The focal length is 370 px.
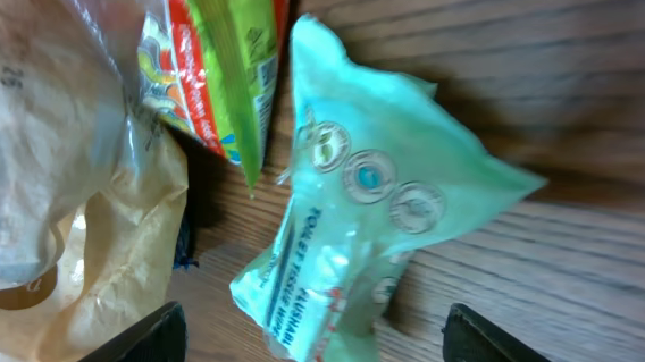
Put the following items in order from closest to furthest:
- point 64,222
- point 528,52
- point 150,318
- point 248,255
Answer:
point 150,318 < point 528,52 < point 64,222 < point 248,255

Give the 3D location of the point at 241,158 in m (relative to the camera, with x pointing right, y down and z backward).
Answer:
(-0.032, -0.009, -0.143)

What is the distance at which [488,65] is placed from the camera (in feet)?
0.356

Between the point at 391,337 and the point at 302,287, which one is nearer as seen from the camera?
the point at 302,287

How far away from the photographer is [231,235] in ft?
0.653

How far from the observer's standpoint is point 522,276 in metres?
0.122

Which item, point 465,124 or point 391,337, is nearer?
point 465,124

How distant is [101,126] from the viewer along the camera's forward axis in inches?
4.60

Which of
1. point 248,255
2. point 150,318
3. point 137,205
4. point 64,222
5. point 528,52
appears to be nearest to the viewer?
point 150,318

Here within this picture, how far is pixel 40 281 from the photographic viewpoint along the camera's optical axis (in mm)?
128

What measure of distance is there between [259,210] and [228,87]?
7.3 centimetres

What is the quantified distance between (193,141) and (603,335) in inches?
7.26

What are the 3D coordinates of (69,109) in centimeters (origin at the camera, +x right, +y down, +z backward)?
(-7.7, -2.2, -11.0)

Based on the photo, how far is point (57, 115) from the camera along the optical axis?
0.107 metres

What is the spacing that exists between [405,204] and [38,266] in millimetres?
108

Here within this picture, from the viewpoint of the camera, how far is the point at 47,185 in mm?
104

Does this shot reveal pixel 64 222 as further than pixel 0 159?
Yes

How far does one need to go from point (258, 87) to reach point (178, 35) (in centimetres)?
3.1

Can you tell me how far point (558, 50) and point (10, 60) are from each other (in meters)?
0.152

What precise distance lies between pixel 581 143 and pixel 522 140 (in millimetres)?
14

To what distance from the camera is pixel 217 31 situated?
11.2 centimetres

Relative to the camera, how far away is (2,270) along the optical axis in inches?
3.90

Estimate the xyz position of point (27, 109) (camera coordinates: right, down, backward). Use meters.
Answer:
(-0.084, -0.020, -0.103)
